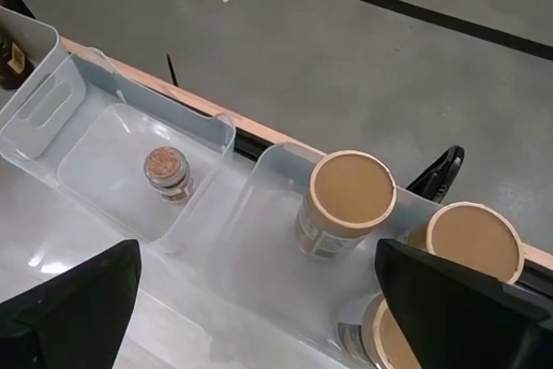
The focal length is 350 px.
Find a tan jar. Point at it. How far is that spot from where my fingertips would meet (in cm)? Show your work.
Where the fingertips would meet: pixel (262, 254), depth ≈ 10.9 cm
Tan jar: pixel (349, 197), depth ≈ 24.4 cm
Forward = object depth − fingertip depth = 24.4 − 10.9 = 13.5 cm
Right of the fingertips ≈ 7.4 cm
Down from the fingertips ≈ -1.7 cm
Total distance = √(forward² + right² + down²) = √(13.5² + 7.4² + (-1.7)²) = 15.5 cm
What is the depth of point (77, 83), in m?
0.410
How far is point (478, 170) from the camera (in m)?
1.191
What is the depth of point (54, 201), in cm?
38.7
